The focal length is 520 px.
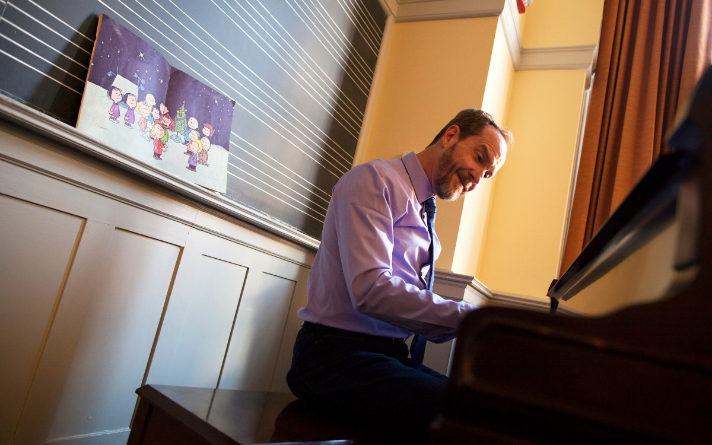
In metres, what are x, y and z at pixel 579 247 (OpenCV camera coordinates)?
(1.07, 0.12, 2.48)

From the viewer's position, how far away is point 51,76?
1119mm

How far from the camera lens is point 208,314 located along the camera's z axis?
1.58 meters

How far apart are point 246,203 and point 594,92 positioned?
201 cm

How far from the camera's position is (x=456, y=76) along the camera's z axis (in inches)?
97.3

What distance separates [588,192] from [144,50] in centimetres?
214

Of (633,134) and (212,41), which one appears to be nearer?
(212,41)

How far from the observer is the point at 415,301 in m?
1.06

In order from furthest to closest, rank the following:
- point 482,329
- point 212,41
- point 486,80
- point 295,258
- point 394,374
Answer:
1. point 486,80
2. point 295,258
3. point 212,41
4. point 394,374
5. point 482,329

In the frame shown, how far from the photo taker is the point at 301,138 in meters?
2.00

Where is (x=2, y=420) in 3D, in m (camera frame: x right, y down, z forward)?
(-0.75, 0.42, 1.10)

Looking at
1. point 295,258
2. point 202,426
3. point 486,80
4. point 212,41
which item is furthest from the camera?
point 486,80

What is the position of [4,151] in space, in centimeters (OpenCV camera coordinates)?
(-69, -14, 101)

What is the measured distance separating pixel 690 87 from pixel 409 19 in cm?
139

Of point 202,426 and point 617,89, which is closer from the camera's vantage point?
point 202,426

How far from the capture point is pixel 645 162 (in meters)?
2.46

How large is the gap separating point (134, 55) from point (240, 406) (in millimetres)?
874

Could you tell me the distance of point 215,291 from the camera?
1585mm

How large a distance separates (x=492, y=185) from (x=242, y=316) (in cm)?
159

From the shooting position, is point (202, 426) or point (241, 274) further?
point (241, 274)

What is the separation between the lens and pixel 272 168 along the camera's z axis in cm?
184

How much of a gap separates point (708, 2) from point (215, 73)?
2473 mm

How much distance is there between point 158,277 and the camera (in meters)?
1.40
